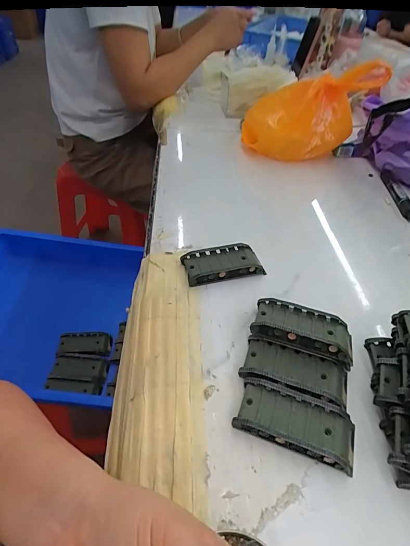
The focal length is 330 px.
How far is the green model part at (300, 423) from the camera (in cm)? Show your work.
Opposite edges: (241, 402), (353, 450)
True size ~ 10.1 cm
Size in pixels = sqrt((353 - 241)**2 + (450 - 402)**2) = 122 px
Distance from the camera = focal length * true size / size in pixels = 330 * 10.1 / 122 = 27.3 cm
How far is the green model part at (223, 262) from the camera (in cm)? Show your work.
Opposite edges: (185, 270), (257, 257)
True size ~ 9.0 cm
Size in pixels = sqrt((257 - 185)**2 + (270 - 257)**2) = 73 px
Distance from the camera = focal length * true size / size in pixels = 330 * 9.0 / 73 = 40.7 cm
